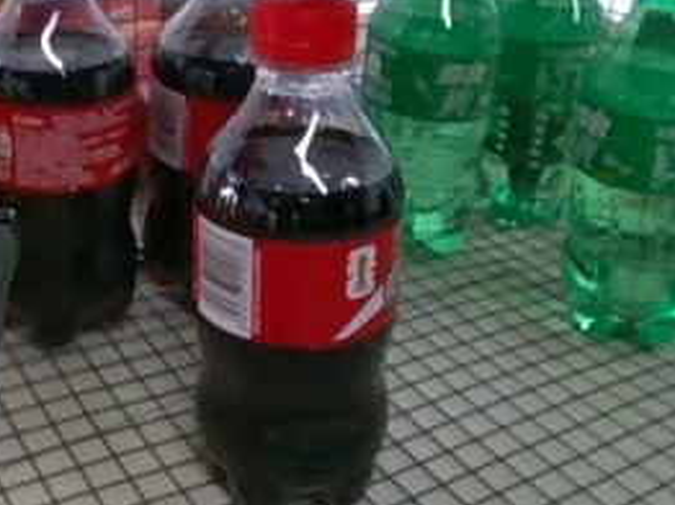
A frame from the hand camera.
The depth of the spot at pixel <96, 204> is 35 cm.
Behind the spot at pixel <297, 238>, at a greater camera distance, sits the spot at pixel <611, 228>, by 12 cm.
The depth of the spot at pixel <421, 140> is 43 cm.
In this image, the depth of the spot at pixel <606, 76> is roughly 38 cm.
The spot at pixel <439, 284> lies at roughly 45 cm from the camera.
